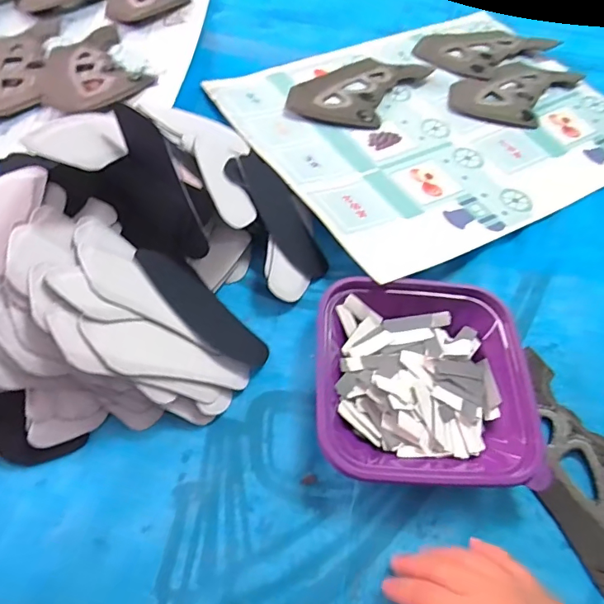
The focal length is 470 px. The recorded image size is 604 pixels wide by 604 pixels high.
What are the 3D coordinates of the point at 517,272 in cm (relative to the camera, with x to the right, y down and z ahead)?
(23.5, -3.2, 51.1)

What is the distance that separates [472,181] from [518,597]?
446 mm

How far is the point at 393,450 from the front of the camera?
389mm

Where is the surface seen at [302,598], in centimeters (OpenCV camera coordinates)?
(0.0, 21.5, 33.9)

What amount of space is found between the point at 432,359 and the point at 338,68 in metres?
0.473

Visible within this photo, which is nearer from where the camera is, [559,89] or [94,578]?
[94,578]

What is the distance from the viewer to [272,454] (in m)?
0.387

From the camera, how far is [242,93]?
62.7cm

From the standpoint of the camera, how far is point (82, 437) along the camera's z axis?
0.379m

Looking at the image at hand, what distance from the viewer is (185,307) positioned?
41.5cm

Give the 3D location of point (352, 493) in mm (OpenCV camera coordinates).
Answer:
(41, 154, 376)

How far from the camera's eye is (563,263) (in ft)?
1.706

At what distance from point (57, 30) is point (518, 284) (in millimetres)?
729

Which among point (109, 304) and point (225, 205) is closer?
point (109, 304)

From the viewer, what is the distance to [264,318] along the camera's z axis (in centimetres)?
45.4

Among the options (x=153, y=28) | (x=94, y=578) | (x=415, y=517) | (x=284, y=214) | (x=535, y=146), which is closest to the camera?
(x=94, y=578)

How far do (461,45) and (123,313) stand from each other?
685mm

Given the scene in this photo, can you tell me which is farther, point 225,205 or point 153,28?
point 153,28

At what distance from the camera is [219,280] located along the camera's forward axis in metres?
0.456

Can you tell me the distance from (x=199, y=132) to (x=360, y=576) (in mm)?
447

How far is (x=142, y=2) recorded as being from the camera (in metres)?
0.725

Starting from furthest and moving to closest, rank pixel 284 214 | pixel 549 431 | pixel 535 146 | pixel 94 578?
pixel 535 146 > pixel 284 214 > pixel 549 431 > pixel 94 578

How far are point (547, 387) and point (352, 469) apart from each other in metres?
0.215
